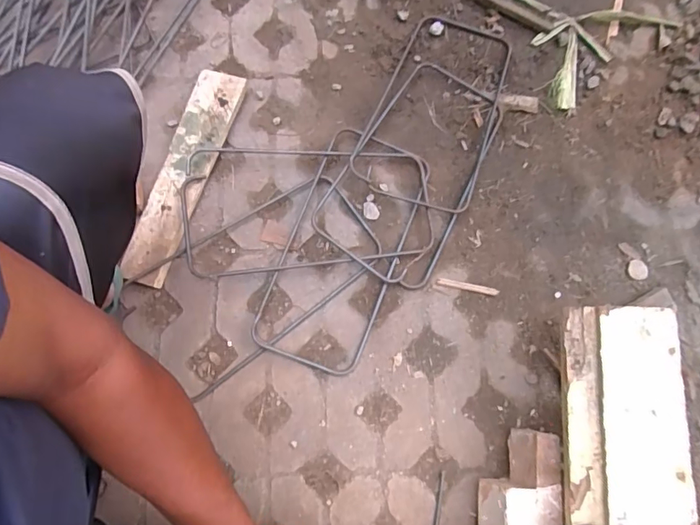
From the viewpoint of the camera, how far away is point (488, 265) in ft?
2.239

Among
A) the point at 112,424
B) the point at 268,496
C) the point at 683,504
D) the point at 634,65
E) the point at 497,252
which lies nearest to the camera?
the point at 112,424

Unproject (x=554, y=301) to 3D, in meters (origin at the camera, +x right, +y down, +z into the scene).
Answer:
(0.294, 0.056, 0.663)

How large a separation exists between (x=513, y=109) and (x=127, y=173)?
23.71 inches

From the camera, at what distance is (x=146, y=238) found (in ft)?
2.179

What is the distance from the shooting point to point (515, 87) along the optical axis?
0.750m

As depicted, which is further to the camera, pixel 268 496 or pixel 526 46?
pixel 526 46

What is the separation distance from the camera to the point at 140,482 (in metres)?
0.373

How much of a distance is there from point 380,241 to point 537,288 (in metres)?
0.237

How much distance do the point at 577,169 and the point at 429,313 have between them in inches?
12.80

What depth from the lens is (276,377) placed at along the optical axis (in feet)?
2.077

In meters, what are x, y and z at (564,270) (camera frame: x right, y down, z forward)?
(0.313, 0.011, 0.677)

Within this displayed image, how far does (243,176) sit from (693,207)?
0.683 meters

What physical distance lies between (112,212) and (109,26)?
570 millimetres

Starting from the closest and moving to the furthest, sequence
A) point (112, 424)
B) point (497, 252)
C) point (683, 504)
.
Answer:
point (112, 424) → point (683, 504) → point (497, 252)

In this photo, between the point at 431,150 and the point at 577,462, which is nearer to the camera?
the point at 577,462

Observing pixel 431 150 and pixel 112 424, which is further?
pixel 431 150

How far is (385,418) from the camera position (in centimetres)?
62.7

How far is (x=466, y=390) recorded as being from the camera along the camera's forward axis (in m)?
0.639

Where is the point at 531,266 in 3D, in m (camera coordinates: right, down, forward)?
(0.266, 0.006, 0.679)

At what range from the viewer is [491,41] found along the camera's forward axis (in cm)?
77.6

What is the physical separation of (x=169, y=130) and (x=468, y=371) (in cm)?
58.1

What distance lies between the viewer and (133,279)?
0.653m
